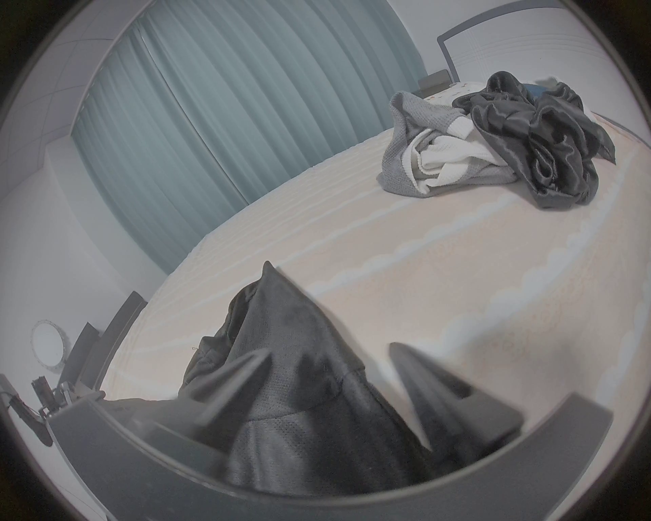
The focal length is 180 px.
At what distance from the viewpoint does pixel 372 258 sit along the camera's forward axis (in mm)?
146

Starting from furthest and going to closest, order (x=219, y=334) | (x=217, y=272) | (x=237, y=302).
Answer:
(x=217, y=272), (x=237, y=302), (x=219, y=334)

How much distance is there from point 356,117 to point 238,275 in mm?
1322

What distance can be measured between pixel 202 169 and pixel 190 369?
5.300ft

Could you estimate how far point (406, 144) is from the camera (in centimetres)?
17.7

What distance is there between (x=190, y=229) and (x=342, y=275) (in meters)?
1.929

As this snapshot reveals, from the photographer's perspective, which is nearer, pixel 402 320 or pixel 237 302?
pixel 402 320

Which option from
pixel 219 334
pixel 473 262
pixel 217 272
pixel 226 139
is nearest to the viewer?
pixel 473 262

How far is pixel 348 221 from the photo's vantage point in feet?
0.711

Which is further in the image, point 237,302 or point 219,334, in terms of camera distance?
point 237,302

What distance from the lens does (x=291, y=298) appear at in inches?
4.23

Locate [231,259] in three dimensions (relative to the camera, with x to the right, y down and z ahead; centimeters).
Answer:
(-20.3, -0.2, 35.0)

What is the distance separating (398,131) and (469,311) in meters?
0.227

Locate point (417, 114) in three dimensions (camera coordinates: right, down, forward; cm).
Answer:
(10.8, -17.0, 15.3)

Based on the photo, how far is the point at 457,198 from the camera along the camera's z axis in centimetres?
14.6

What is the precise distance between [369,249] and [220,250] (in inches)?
19.12

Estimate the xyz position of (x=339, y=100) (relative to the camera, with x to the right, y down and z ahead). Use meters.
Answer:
(0.096, -1.090, 0.937)

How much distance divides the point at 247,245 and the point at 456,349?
1.261 feet

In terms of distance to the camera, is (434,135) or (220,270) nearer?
(434,135)

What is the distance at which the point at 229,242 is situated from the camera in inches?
19.64

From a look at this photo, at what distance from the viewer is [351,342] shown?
9.3 centimetres

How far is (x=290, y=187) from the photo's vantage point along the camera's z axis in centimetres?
68.6

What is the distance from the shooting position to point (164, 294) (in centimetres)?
52.3
